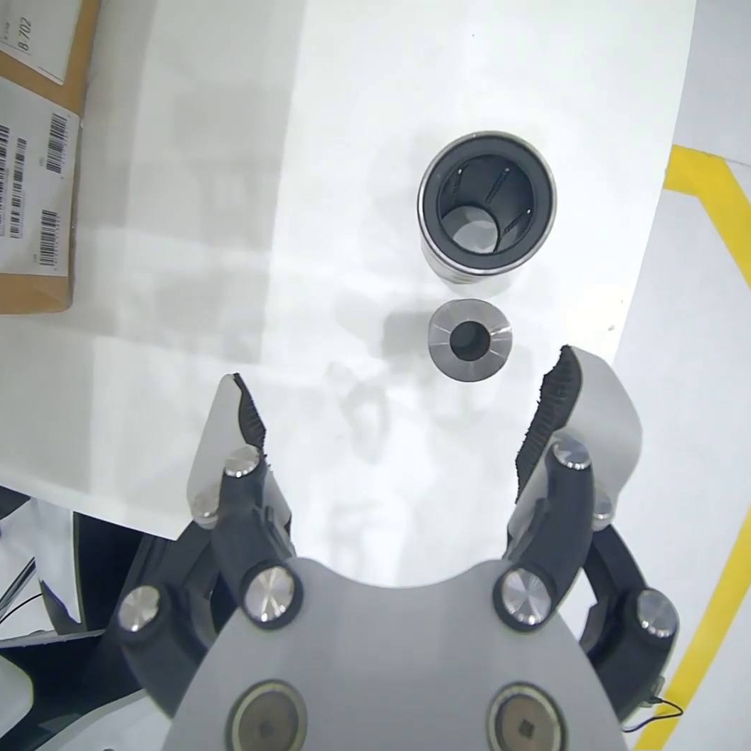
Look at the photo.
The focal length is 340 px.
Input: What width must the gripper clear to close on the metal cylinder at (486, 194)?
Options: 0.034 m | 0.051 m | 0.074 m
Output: 0.051 m
